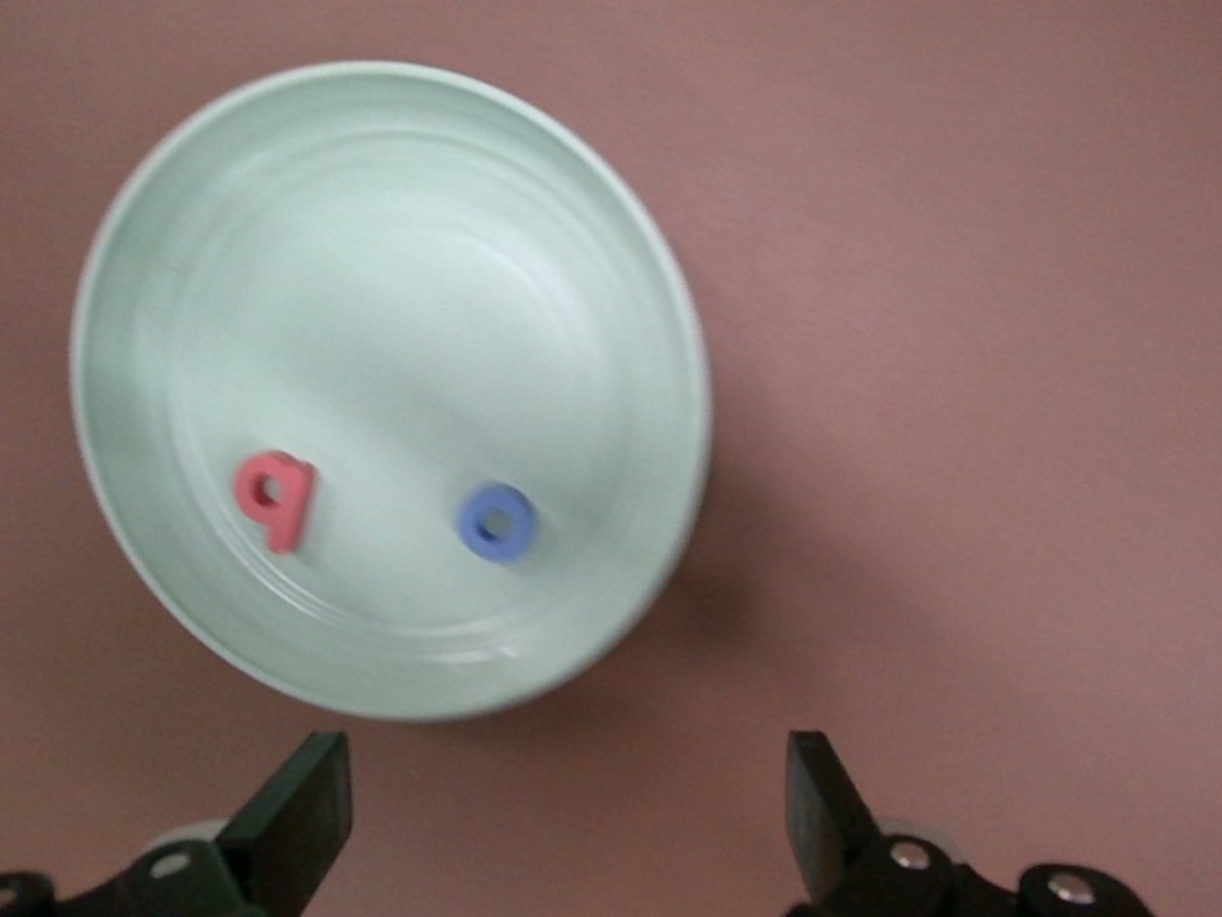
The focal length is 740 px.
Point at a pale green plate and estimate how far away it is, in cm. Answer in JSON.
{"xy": [371, 272], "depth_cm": 23.5}
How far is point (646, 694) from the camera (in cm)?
25.9
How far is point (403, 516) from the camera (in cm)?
24.9
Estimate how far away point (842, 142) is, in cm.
22.0
